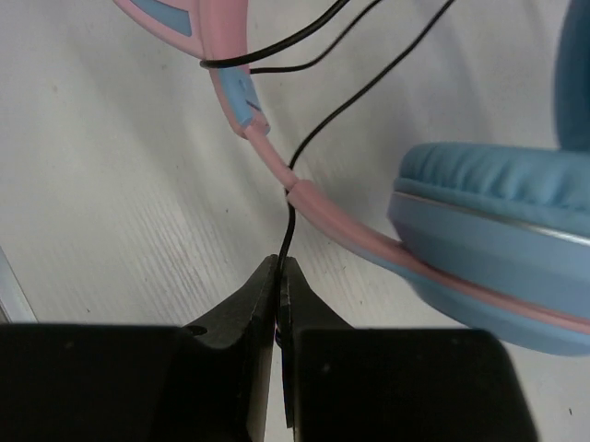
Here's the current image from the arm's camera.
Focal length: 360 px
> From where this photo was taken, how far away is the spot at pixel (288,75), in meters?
0.224 m.
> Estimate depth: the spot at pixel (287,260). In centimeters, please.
14.0 cm.
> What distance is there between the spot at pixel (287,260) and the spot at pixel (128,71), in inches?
6.4 in.
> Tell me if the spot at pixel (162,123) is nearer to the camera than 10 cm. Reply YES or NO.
NO.
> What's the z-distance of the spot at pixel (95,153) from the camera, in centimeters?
21.6 cm.
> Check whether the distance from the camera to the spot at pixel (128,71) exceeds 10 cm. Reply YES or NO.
YES.
